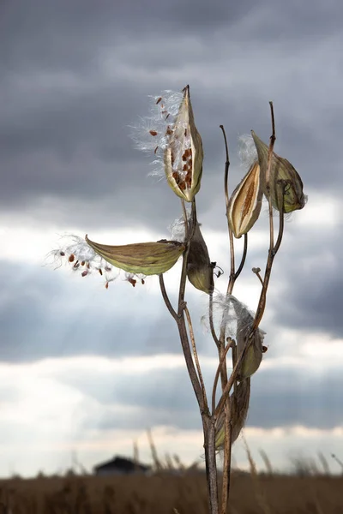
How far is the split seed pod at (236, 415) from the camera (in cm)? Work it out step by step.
Opposite edges: (250, 379), (215, 449)
True size ≈ 6.6 cm
Size in the image = √((250 − 215)² + (449 − 379)²) = 78 px
Focal length ≈ 1730 px
Distance from the camera = focal length × true size / size in the image = 1730 × 6.6 / 78 = 146.4 cm
